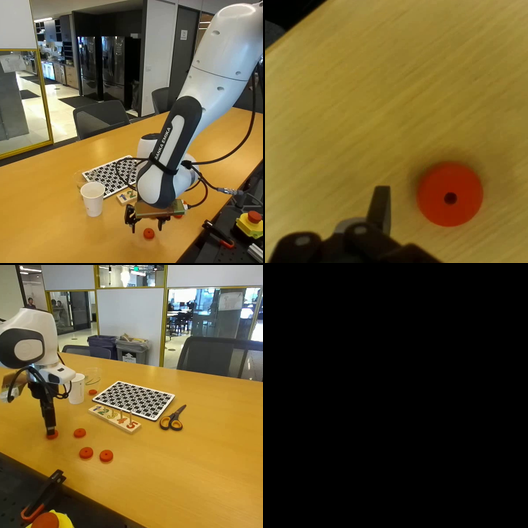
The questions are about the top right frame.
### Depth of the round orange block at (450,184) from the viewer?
177 mm.

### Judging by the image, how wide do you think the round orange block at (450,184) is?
37 mm.

